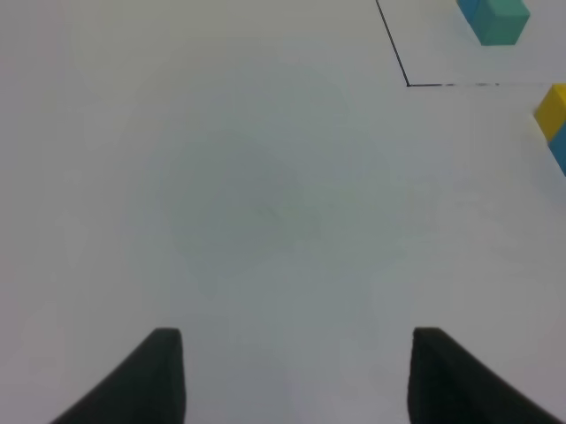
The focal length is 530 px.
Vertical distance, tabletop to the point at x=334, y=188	0 millimetres
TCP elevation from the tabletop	225 millimetres
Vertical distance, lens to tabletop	340 millimetres
